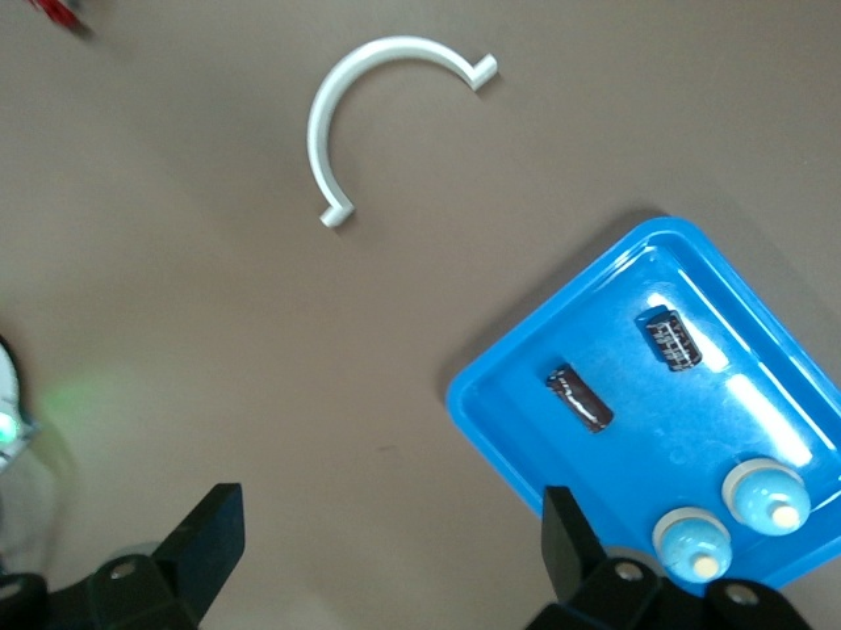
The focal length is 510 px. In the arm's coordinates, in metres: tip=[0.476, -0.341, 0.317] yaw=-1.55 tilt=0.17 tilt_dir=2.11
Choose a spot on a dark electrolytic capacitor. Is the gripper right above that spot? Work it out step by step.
Dark electrolytic capacitor: pixel (565, 381)
Where the gripper would land: (465, 327)
Offset right in the picture ~ 0.090 m
Offset up in the picture ~ -0.042 m
Picture right, in the arm's axes = (cos(yaw), sin(yaw)) = (cos(-1.55), sin(-1.55)) = (0.021, -1.000)
Picture up, in the arm's axes = (-sin(yaw), cos(yaw)) = (1.000, 0.021)
Move = offset right * picture right + offset up * picture up = 0.090 * (0.021, -1.000) + (-0.042) * (1.000, 0.021) = (-0.040, -0.091) m
Goal = tip + move = (0.476, -0.341) + (-0.040, -0.091) = (0.436, -0.432) m
Distance to move = sqrt((-0.040)**2 + (-0.091)**2) = 0.099 m
Lined up (within 0.02 m)? 0.099 >= 0.02, so no
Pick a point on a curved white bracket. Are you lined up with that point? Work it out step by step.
Curved white bracket: pixel (389, 49)
Where the gripper would land: (465, 327)
Offset right in the picture ~ -0.060 m
Offset up in the picture ~ 0.240 m
Picture right, in the arm's axes = (cos(yaw), sin(yaw)) = (cos(-1.55), sin(-1.55)) = (0.021, -1.000)
Picture up, in the arm's axes = (-sin(yaw), cos(yaw)) = (1.000, 0.021)
Move = offset right * picture right + offset up * picture up = -0.060 * (0.021, -1.000) + 0.240 * (1.000, 0.021) = (0.239, 0.065) m
Goal = tip + move = (0.476, -0.341) + (0.239, 0.065) = (0.715, -0.276) m
Distance to move = sqrt(0.239**2 + 0.065**2) = 0.248 m
Lined up (within 0.02 m)? 0.248 >= 0.02, so no
